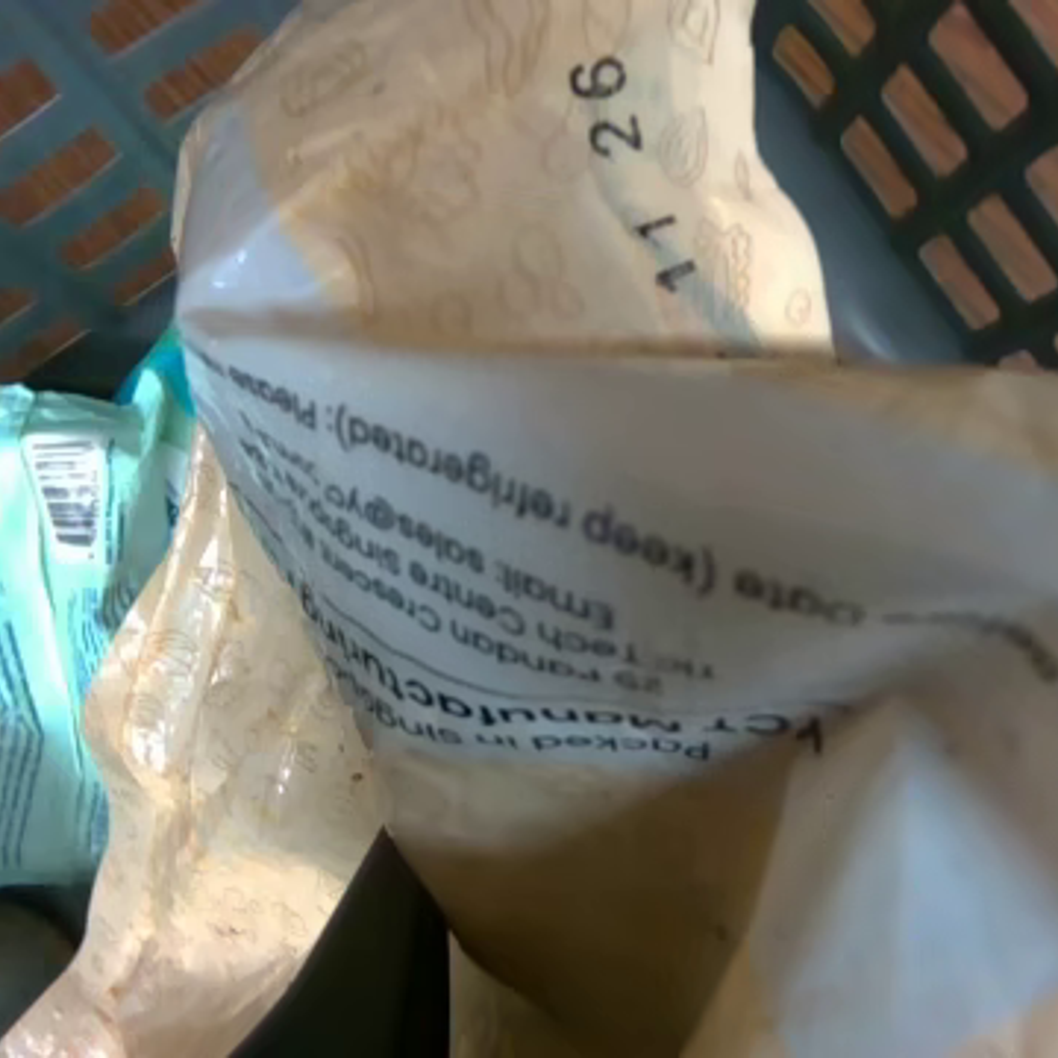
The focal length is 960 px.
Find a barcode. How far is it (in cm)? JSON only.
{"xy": [69, 459], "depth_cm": 20.7}
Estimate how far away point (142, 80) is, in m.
0.18
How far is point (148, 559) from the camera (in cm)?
22.3
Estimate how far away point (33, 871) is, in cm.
22.3
